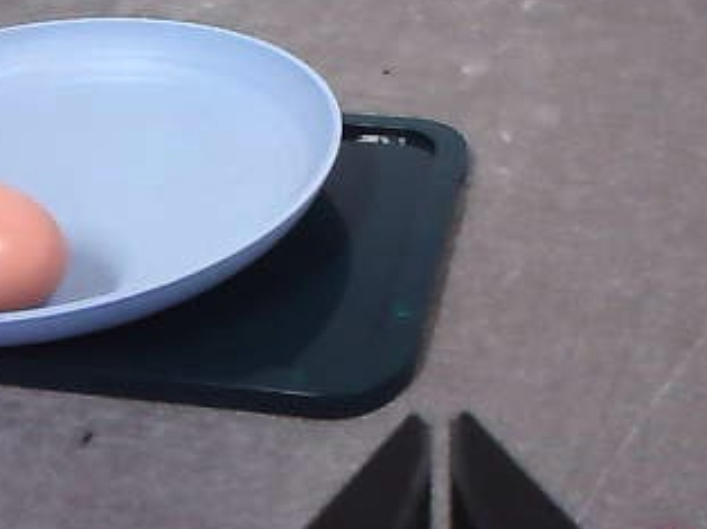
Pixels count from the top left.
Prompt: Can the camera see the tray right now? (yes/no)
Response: Yes

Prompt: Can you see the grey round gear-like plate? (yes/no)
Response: No

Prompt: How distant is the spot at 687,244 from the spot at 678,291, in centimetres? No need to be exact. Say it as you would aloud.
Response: Three centimetres

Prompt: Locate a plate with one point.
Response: 172,145

